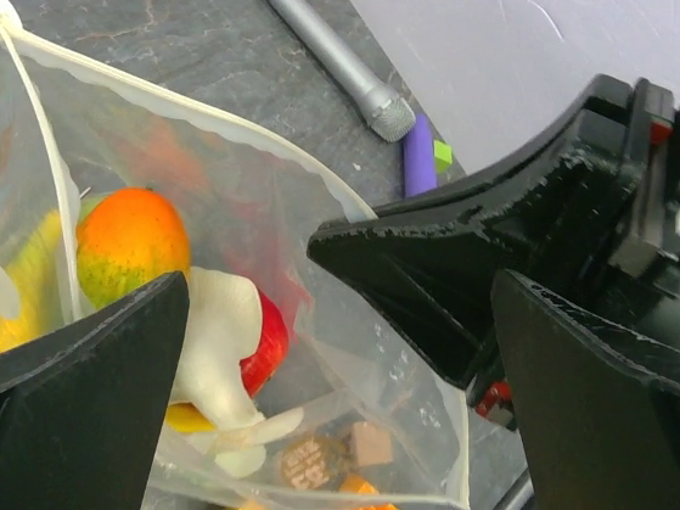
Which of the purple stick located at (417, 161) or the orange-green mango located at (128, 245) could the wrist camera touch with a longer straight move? The purple stick.
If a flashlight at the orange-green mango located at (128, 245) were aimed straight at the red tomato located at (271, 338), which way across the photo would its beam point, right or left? Right.
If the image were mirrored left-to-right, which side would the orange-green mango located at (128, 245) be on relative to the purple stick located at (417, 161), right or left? Right.
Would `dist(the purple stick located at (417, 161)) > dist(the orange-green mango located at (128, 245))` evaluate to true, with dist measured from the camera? Yes.
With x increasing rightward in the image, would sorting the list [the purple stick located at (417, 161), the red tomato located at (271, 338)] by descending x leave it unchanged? Yes.
